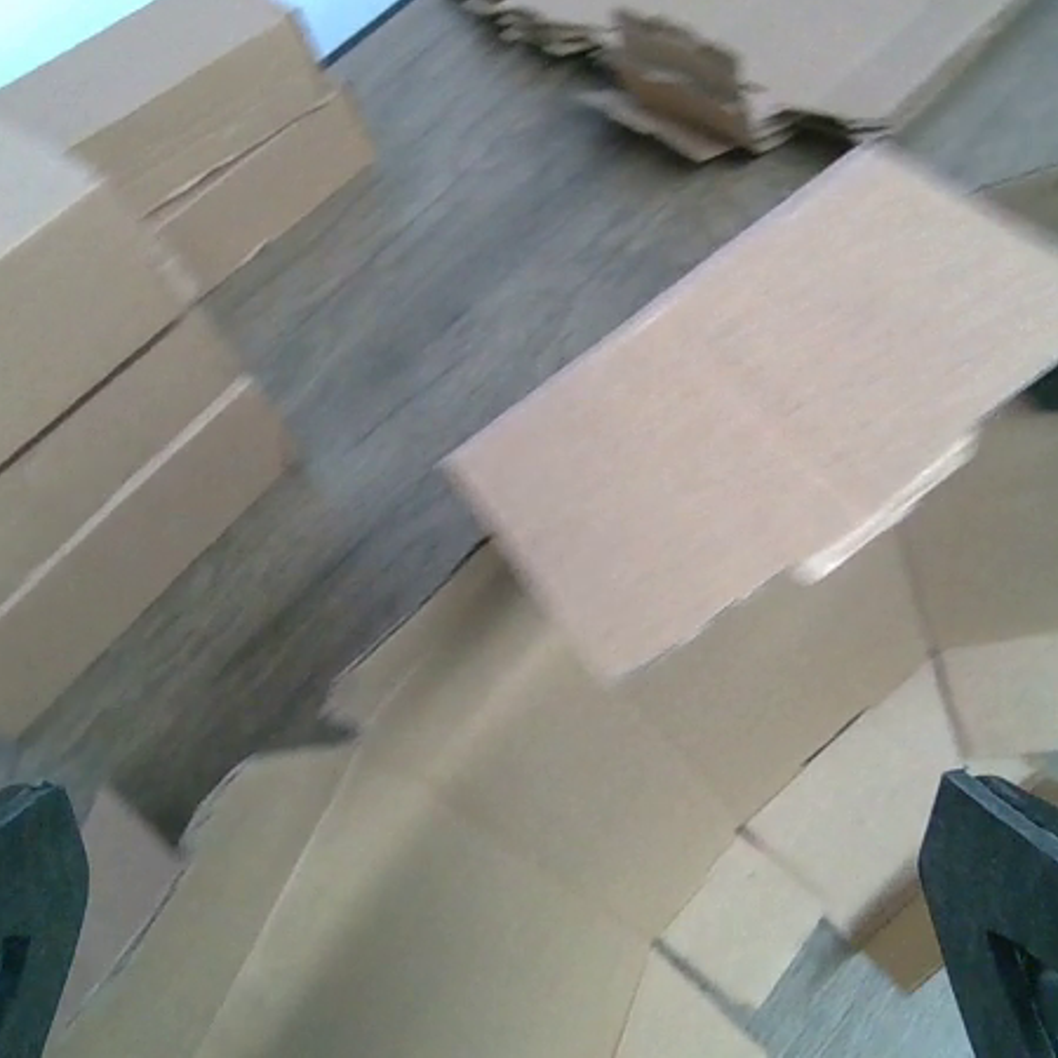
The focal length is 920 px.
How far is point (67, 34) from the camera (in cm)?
53.9
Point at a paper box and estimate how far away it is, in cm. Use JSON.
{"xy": [198, 104], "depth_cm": 48.8}
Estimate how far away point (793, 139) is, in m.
0.528
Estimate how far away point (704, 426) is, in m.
0.127
